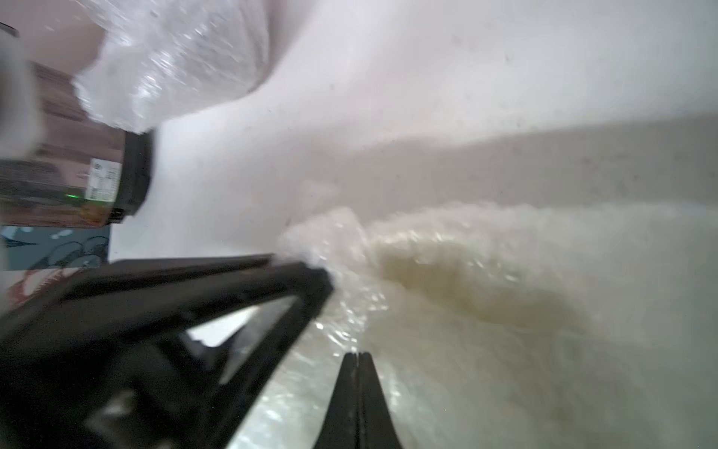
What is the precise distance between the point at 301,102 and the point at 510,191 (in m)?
0.165

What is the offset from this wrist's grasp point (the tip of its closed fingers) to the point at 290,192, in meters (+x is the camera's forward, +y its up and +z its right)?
(0.111, 0.074, -0.055)

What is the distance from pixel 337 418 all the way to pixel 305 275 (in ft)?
0.147

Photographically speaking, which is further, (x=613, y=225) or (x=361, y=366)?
(x=613, y=225)

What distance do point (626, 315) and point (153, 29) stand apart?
30.5 centimetres

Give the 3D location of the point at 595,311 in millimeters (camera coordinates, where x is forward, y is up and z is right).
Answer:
(108, -36, 103)

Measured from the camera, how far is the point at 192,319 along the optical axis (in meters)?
0.074

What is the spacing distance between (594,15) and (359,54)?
0.126 metres

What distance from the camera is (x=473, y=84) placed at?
0.446 feet

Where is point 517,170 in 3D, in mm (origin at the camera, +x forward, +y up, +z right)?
(124, 24, 79)

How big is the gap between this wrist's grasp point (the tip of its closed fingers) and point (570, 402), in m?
0.099

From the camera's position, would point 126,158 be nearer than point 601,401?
No

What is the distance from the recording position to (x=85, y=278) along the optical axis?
0.082 meters

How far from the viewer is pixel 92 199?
31.6 cm

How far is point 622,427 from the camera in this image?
10.3cm

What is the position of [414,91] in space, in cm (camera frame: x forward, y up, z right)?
(15.3, 7.5, 3.5)

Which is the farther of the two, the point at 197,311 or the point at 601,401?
the point at 601,401

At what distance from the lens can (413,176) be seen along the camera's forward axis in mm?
151

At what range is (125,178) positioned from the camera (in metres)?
0.333

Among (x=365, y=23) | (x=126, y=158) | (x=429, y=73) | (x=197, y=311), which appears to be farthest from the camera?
(x=126, y=158)

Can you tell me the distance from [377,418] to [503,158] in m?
0.121

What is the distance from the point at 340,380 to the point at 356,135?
0.458ft

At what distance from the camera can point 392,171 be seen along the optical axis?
6.23 inches

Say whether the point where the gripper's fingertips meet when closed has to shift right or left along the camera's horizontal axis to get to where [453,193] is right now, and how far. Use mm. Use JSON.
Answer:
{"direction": "right", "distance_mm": 53}

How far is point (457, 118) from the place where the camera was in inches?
5.49

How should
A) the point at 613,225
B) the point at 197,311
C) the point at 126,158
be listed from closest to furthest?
the point at 197,311, the point at 613,225, the point at 126,158

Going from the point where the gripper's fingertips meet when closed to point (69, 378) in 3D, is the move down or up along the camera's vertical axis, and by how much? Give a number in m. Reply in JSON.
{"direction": "up", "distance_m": 0.017}
